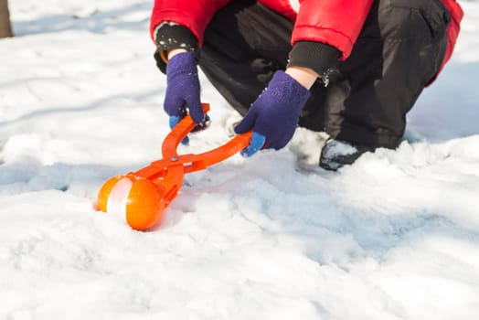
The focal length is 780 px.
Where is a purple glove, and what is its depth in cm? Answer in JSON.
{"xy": [274, 113], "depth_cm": 127.2}
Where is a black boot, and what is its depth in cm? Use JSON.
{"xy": [341, 154], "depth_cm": 145.6}
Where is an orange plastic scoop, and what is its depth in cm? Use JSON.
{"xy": [161, 178], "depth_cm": 122.4}
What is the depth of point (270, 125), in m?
1.279
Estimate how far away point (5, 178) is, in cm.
136.5
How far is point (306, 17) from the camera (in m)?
1.277
